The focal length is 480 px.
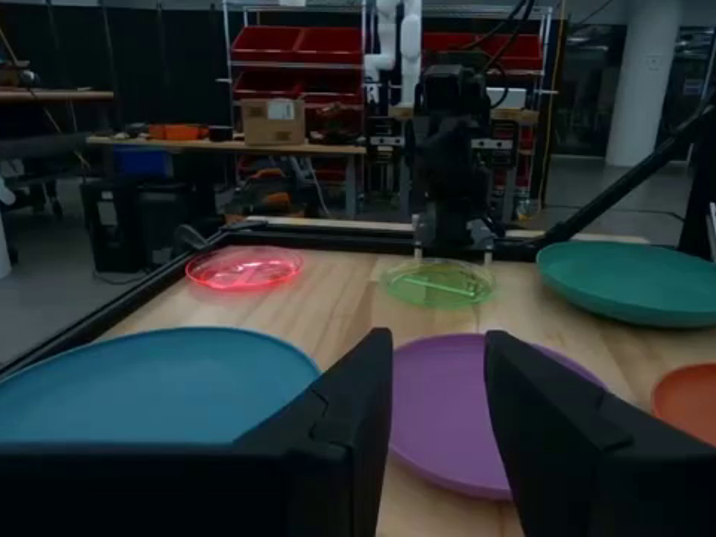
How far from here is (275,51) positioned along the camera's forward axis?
3648 millimetres

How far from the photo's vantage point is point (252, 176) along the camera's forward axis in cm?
327.0

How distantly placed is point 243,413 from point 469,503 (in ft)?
0.591

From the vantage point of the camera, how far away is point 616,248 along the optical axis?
0.695 metres

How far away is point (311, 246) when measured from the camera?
79.7 centimetres

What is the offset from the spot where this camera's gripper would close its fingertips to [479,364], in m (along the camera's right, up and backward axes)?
(0.092, -0.069, -0.328)

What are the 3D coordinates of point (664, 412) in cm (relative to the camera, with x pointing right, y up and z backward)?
(23.8, -11.2, -35.1)

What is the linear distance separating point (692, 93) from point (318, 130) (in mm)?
4113

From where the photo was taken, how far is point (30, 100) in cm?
361.8

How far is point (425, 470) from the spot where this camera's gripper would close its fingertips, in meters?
0.227

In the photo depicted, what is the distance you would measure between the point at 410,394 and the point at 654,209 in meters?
4.295

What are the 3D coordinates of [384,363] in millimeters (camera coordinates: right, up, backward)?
(5, -17, -88)

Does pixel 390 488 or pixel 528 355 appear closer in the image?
pixel 528 355

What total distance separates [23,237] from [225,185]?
1.646 metres

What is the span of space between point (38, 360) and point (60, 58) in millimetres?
4542

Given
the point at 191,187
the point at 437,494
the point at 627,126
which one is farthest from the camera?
the point at 627,126

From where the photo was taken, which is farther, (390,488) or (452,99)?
(452,99)

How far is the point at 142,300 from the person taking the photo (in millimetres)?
591

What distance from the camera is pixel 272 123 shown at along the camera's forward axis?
2.817 meters

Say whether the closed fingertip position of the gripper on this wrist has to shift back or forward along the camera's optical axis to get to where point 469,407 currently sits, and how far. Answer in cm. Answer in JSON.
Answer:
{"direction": "forward", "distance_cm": 28.0}

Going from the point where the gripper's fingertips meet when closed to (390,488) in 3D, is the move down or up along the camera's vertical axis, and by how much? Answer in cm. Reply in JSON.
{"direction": "down", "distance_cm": 12.2}

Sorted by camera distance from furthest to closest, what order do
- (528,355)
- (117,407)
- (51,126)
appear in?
(51,126) > (117,407) > (528,355)

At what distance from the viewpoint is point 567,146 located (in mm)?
4943

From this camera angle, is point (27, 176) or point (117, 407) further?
point (27, 176)

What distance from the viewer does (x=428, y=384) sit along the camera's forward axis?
41.3cm

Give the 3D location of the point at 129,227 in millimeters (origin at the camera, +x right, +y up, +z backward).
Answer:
(-1428, 257, -3172)

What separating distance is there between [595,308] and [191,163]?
3.187 meters
